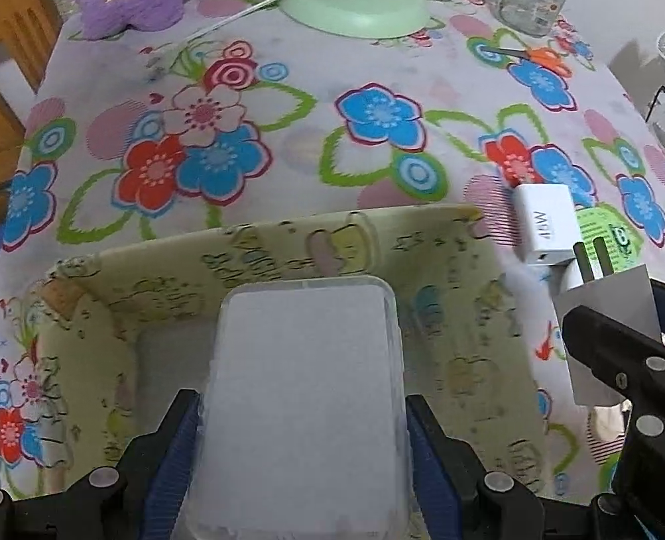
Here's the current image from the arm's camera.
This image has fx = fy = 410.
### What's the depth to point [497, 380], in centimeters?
Roughly 16.2 centimeters from the viewpoint.

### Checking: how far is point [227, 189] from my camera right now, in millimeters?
Looks like 281 millimeters.

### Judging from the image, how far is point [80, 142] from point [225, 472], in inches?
roughly 12.4 inches

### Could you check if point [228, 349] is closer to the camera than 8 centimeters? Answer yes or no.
No.

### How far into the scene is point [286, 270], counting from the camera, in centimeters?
Estimated at 18.7 centimeters.

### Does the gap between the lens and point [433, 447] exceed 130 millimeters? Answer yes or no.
No.

